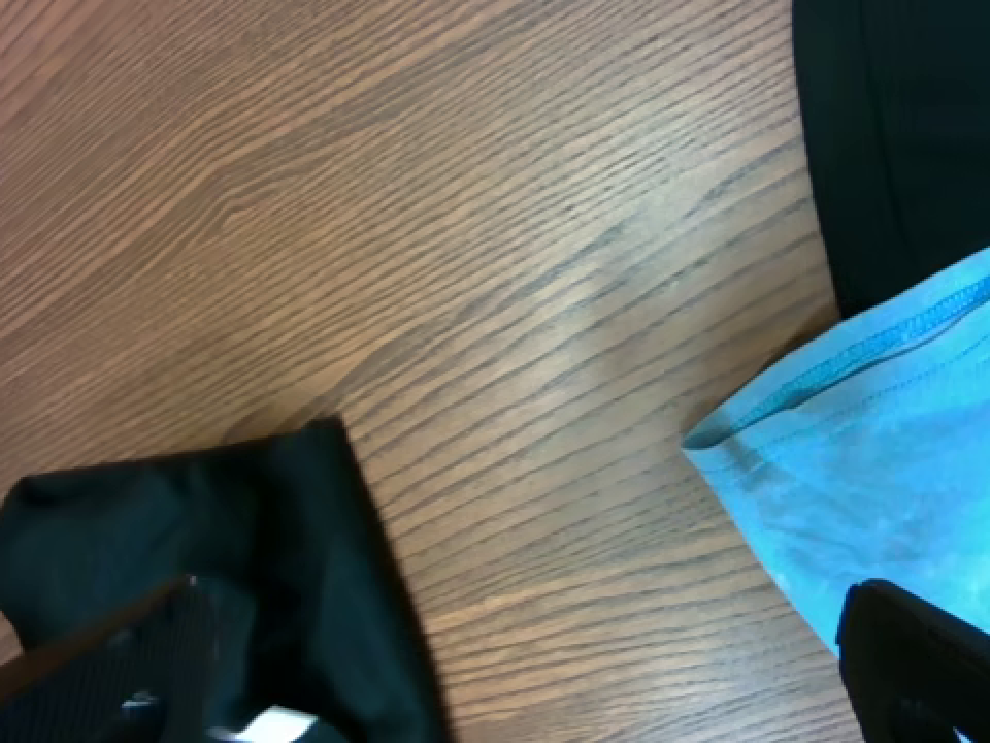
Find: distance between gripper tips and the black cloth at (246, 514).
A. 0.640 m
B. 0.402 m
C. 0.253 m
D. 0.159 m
C.
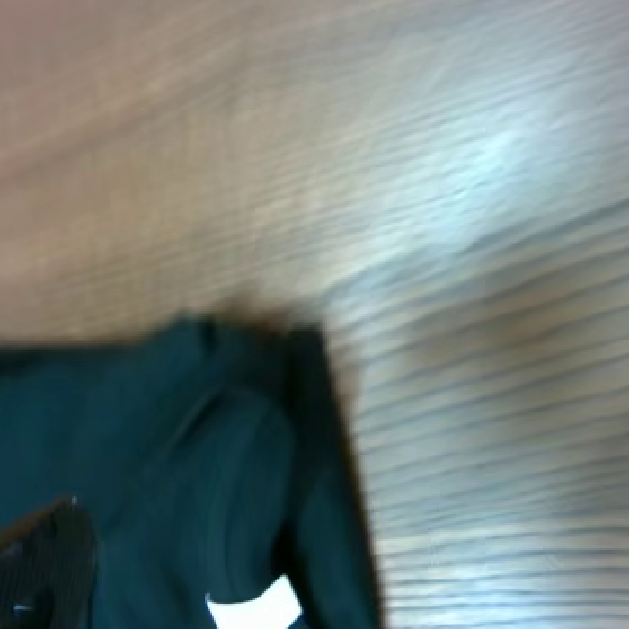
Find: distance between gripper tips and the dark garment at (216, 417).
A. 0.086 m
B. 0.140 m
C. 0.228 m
B.
